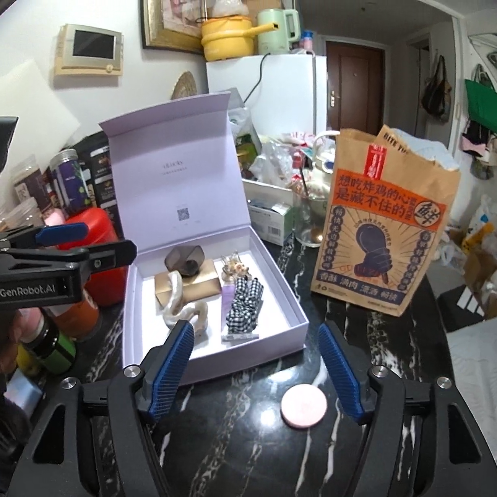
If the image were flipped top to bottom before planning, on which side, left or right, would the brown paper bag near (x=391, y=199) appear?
Right.
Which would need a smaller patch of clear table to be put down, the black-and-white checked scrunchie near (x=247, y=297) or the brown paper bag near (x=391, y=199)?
The black-and-white checked scrunchie.
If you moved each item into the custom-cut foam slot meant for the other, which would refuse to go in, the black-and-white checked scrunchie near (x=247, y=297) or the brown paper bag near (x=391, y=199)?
The brown paper bag.
